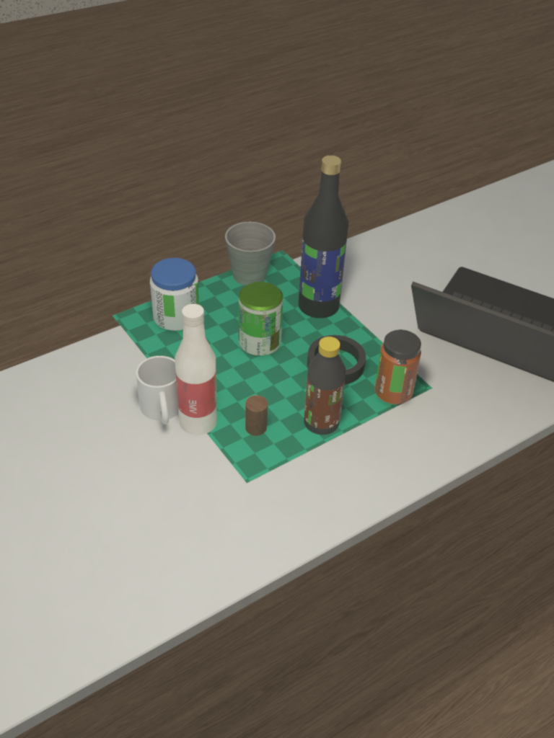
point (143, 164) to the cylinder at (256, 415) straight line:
240 cm.
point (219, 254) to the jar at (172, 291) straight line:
165 cm.
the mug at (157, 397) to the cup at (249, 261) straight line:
36 cm.
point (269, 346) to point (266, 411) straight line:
17 cm.
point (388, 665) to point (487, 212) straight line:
105 cm.
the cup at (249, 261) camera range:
155 cm.
